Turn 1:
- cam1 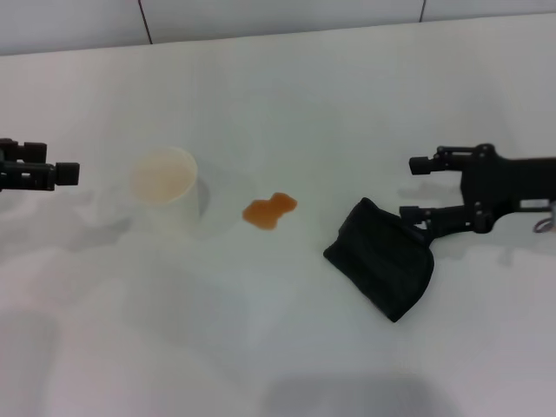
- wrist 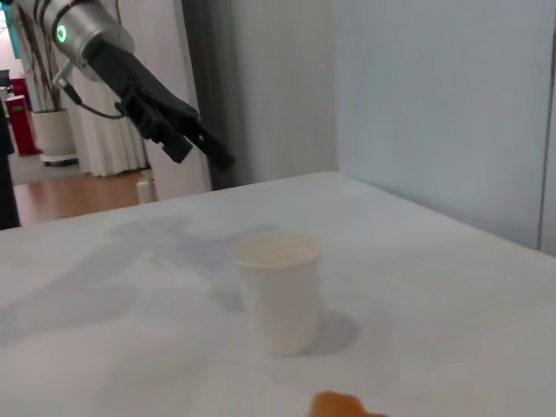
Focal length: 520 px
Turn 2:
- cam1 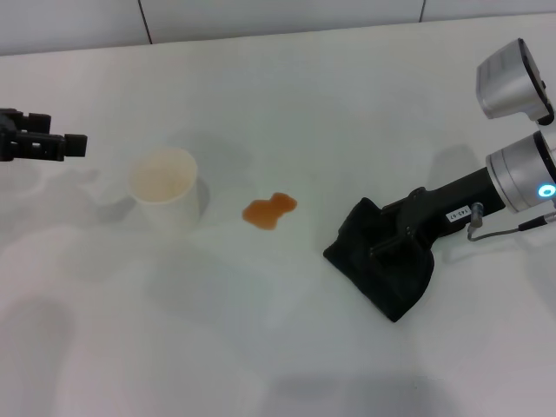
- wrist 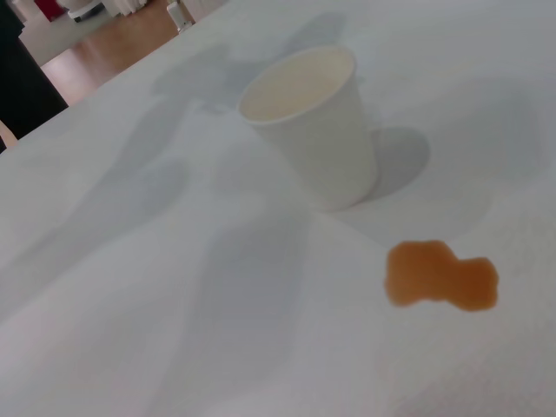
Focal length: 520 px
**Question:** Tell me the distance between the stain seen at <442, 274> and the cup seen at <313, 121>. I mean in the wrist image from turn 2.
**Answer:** 10.7 centimeters.

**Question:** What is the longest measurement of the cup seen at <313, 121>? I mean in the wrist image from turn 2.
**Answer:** 9.9 centimeters.

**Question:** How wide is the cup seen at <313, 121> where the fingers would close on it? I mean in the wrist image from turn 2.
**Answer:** 6.3 centimeters.

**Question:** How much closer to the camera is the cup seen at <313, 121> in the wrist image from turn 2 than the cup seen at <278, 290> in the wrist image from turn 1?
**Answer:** 10.2 centimeters.

